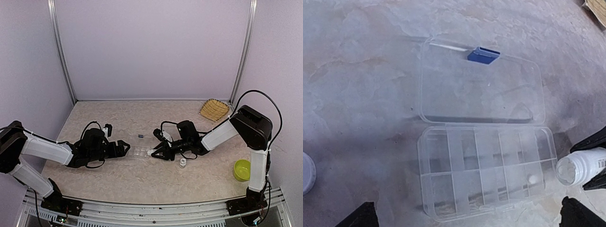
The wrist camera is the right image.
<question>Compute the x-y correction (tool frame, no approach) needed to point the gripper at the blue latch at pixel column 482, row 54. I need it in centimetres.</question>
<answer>1.5 cm to the right, 3.7 cm up</answer>
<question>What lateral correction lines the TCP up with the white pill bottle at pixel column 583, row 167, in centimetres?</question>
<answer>10.0 cm to the right</answer>
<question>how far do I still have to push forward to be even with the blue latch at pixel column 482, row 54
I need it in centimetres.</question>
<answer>14.5 cm</answer>
